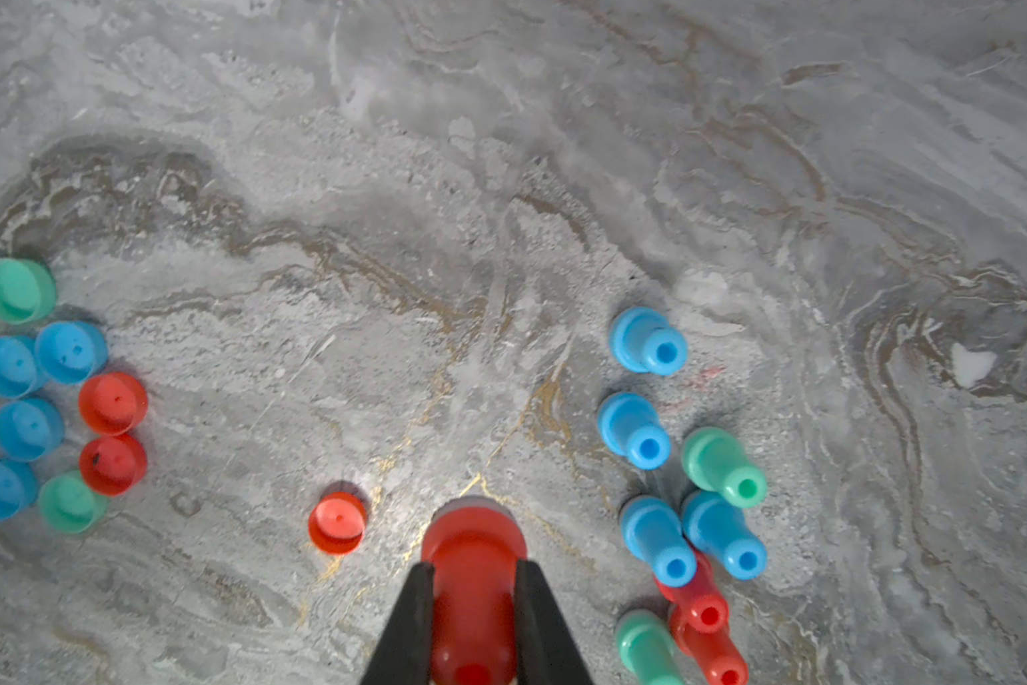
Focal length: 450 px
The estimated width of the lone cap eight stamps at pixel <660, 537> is 2.4 cm.
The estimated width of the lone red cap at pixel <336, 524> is 2.7 cm.
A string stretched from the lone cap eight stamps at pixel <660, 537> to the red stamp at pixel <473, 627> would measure 13.8 cm.
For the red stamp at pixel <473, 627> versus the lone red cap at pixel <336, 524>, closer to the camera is the red stamp.
